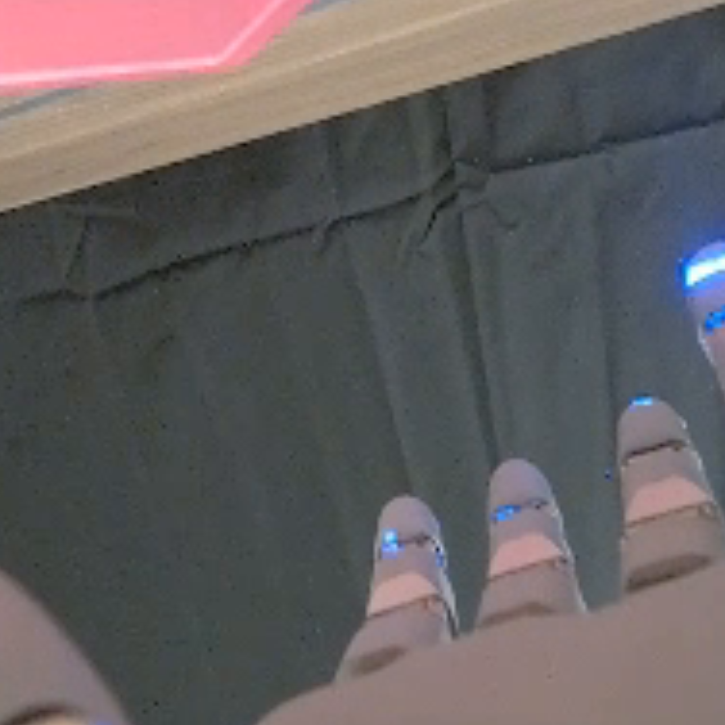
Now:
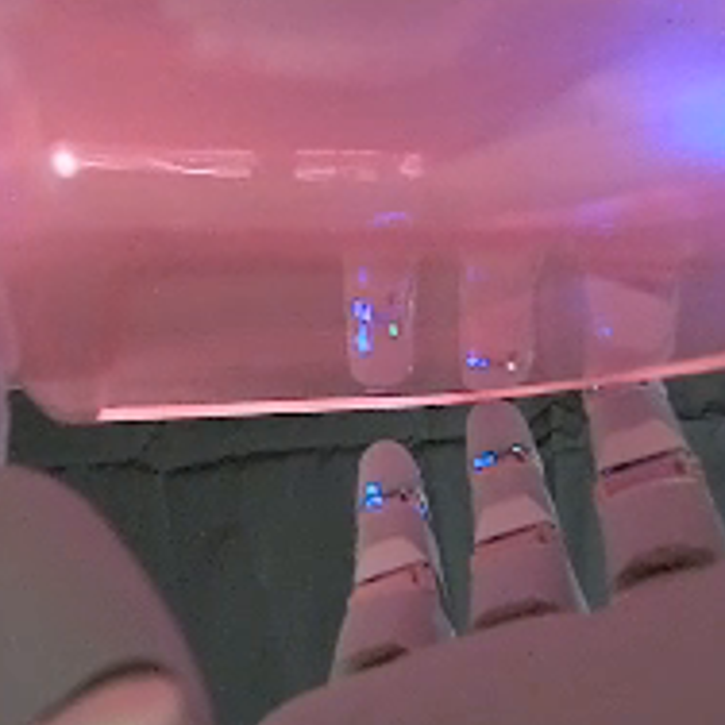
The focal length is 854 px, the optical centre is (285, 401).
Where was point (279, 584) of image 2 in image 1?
[218, 384]
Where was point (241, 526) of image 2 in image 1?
[174, 335]
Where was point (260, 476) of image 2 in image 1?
[185, 282]
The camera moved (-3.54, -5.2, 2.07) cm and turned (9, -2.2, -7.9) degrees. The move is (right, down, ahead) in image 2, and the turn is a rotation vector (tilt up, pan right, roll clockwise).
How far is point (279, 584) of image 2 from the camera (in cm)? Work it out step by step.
Match in image 1: (218, 384)
Lens distortion: small, but non-square pixels can throw off triangulation
Estimated depth ≈ 84.6 cm
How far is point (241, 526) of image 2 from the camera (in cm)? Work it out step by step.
Match in image 1: (174, 335)
Lens distortion: small, but non-square pixels can throw off triangulation
Estimated depth ≈ 85.4 cm
